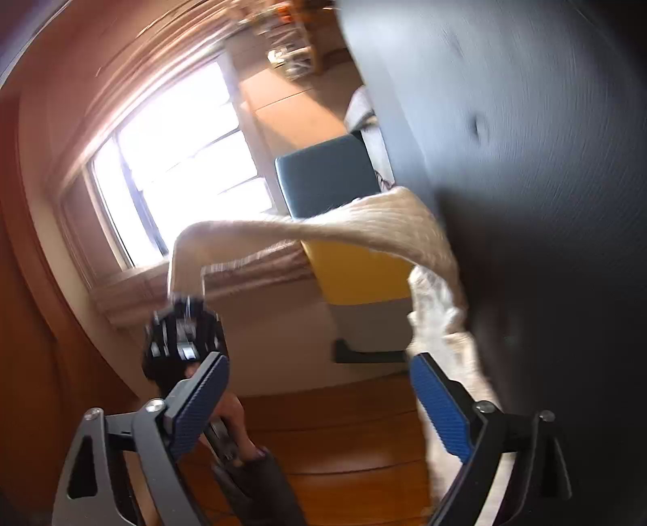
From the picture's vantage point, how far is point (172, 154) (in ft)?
3.92

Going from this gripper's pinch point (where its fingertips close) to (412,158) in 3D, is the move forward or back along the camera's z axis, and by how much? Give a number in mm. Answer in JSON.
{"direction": "forward", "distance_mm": 94}

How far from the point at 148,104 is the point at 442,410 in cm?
188.6

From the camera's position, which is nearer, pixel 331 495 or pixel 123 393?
pixel 331 495

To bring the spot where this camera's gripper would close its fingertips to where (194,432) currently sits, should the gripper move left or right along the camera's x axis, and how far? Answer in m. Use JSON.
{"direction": "left", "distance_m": 0.048}

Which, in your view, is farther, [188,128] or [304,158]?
[188,128]

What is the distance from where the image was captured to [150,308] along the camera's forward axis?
4.659 feet

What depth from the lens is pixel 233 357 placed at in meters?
1.81

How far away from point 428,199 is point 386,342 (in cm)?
114.6

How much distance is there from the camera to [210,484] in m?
1.30

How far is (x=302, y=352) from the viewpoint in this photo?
1705 millimetres

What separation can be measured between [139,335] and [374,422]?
1.97m

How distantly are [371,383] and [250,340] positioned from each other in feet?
3.18

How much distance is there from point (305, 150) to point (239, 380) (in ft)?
6.02

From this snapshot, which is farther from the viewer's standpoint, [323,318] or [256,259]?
[323,318]

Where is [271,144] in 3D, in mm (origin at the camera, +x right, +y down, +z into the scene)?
(-235, -700, 1114)

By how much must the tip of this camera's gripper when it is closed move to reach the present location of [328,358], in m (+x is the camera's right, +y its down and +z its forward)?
(0.076, 0.497, 1.583)

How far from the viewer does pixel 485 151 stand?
0.305 feet

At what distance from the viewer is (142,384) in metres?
1.70

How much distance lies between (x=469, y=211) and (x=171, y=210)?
5.475 feet

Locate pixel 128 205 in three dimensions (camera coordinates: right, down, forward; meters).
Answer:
(-1.338, -0.544, 1.333)

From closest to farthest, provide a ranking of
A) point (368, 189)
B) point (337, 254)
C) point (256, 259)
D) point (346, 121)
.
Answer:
1. point (346, 121)
2. point (368, 189)
3. point (337, 254)
4. point (256, 259)

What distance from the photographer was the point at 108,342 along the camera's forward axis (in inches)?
57.64

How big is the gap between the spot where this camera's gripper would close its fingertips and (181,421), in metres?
0.08

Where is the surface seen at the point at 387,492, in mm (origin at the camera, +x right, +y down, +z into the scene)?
(398, 1199, 1014)

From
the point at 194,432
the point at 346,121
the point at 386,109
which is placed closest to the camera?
the point at 194,432

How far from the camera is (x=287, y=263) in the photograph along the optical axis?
4.178 feet
